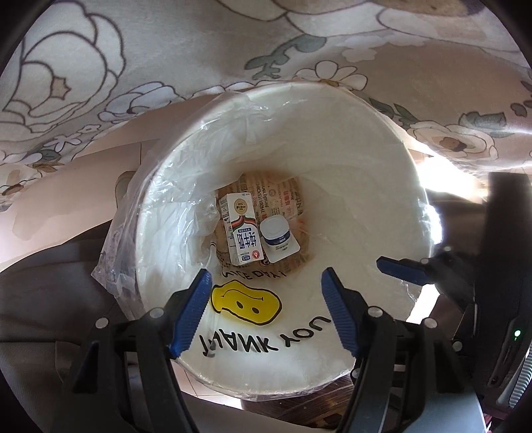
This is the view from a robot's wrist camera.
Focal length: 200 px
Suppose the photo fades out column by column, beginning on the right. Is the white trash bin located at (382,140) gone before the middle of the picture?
Yes.
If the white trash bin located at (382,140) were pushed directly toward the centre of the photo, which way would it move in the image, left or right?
Left.
